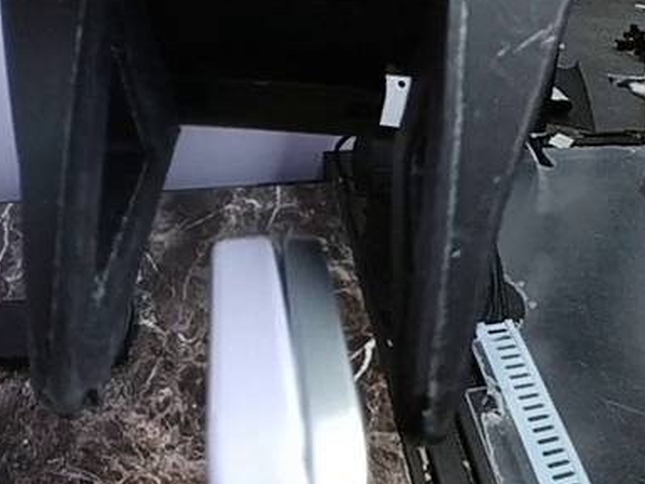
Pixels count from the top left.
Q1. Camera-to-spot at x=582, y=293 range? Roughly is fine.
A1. 53 cm

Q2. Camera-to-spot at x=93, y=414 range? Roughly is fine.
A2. 41 cm

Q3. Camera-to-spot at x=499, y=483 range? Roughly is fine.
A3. 37 cm

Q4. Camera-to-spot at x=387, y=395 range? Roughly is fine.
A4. 44 cm

